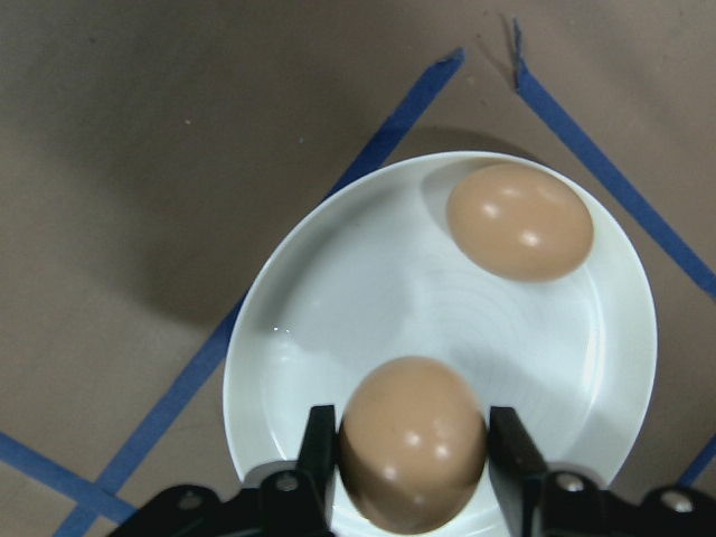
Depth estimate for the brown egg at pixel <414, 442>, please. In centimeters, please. ~12.4 centimeters.
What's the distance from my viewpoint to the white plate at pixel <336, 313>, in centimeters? ~20.6 centimeters.
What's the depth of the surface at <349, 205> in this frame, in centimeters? ~19.7 centimeters.
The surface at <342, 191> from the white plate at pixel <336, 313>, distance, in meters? ~0.049 meters.
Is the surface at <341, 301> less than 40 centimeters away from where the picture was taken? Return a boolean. True
